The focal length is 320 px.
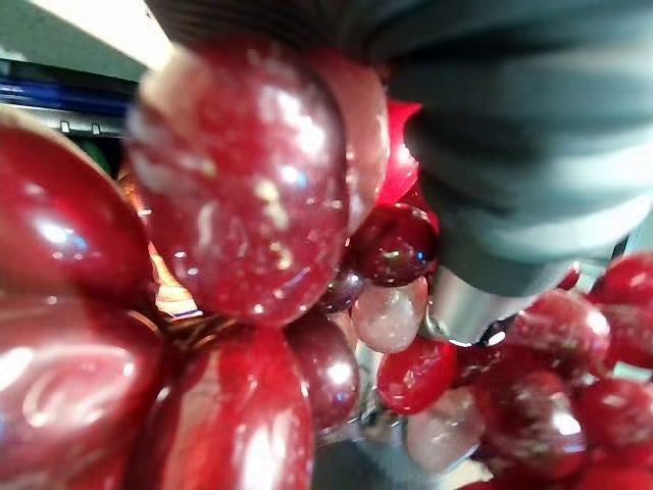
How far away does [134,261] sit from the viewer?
0.216ft

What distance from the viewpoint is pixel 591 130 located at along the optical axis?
45 millimetres

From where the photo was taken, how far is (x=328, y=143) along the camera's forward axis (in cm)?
6.1

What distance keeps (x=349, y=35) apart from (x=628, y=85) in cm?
4.1

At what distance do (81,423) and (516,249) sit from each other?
82 millimetres

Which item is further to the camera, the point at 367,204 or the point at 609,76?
the point at 367,204

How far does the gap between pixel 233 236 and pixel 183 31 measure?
0.04m

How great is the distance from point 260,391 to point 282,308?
0.055 feet

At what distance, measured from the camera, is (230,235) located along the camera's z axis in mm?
60

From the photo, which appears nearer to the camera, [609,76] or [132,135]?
[609,76]

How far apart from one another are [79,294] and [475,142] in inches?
3.02

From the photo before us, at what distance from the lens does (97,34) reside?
158 mm

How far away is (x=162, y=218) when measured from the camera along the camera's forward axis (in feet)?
0.20

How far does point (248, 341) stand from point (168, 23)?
66 mm

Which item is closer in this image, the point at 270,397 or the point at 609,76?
the point at 609,76

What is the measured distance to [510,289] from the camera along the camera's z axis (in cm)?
6.8

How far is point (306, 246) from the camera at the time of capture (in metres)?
0.07

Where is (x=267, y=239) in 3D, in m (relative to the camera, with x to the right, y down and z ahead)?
(-0.013, -0.005, 0.061)

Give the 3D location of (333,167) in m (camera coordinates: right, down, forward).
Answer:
(0.000, -0.019, 0.063)

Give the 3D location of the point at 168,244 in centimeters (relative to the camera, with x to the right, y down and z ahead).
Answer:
(-3.3, -0.4, 6.4)

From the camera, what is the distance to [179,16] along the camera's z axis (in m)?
0.06
